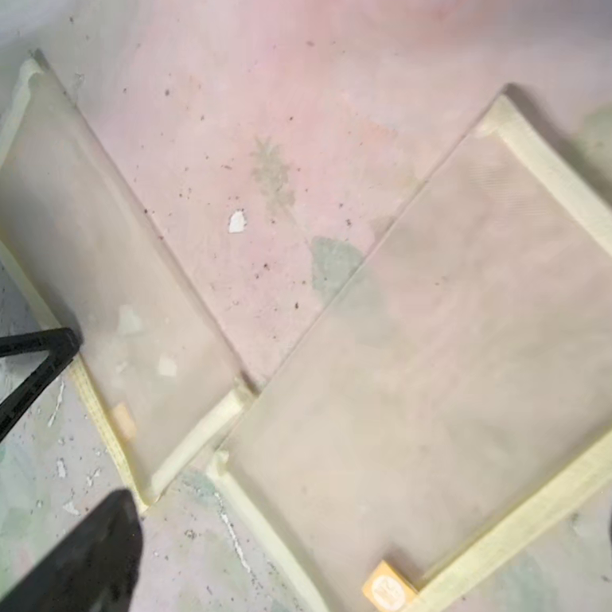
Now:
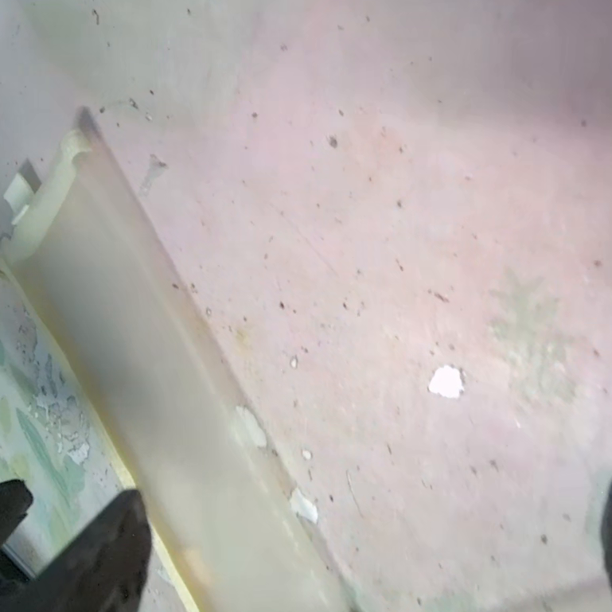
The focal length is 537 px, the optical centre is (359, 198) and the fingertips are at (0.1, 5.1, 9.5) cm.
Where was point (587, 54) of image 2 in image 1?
[270, 14]
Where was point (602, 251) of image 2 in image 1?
[292, 111]
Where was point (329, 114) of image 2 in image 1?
[164, 77]
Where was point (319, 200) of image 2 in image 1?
[162, 130]
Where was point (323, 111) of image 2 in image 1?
[161, 76]
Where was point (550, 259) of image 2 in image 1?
[272, 124]
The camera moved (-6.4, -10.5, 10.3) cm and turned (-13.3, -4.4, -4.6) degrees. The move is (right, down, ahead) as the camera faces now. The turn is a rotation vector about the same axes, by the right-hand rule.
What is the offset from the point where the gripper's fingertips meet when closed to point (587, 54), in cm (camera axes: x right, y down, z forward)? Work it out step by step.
Same point in image 1: (270, 14)
Lens distortion: small
Without the rotation = (270, 14) rotated by (13.3, 4.4, 4.6) degrees = (326, -144)
Shift in x = 326 - 587 = -261 px
Pixels from centre = 326 - 359 = -33 px
Depth = (focal length * move right - pixels from centre * move ahead) / shift = (537 * (-6.4) - (-33) * 10.3) / (-261) = (-3436.8 - (-339.9)) / (-261) = -3096.9 / (-261) = 11.9 cm
Right of the camera ≈ 5.1 cm
Down from the camera ≈ -3.0 cm
Offset = (right, down, depth) - fingertips = (5.1, -3.0, 11.9) - (0.1, 5.1, 9.5) = (5.0, -8.1, 2.4) cm
Would the fingertips close on that exact spot? no
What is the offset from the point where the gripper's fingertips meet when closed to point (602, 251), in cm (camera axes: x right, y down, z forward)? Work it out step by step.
Same point in image 1: (292, 111)
Lens distortion: small
Without the rotation = (292, 111) rotated by (13.3, 4.4, 4.6) degrees = (343, -27)
Shift in y = -27 - 251 = -278 px
Pixels from centre = -27 - 198 = -225 px
Depth = (focal length * move down - pixels from centre * move ahead) / shift = (537 * (-10.5) - (-225) * 10.3) / (-278) = (-5638.5 - (-2317.5)) / (-278) = -3321 / (-278) = 11.9 cm
Right of the camera = (x - centre x) * depth / focal length = (602 - 359) * 11.9 / 537 = 5.4 cm
Down from the camera = (y - centre y) * depth / focal length = (251 - 198) * 11.9 / 537 = 1.2 cm
Offset = (right, down, depth) - fingertips = (5.4, 1.2, 11.9) - (0.1, 5.1, 9.5) = (5.3, -3.9, 2.4) cm
Would the fingertips close on that exact spot? no
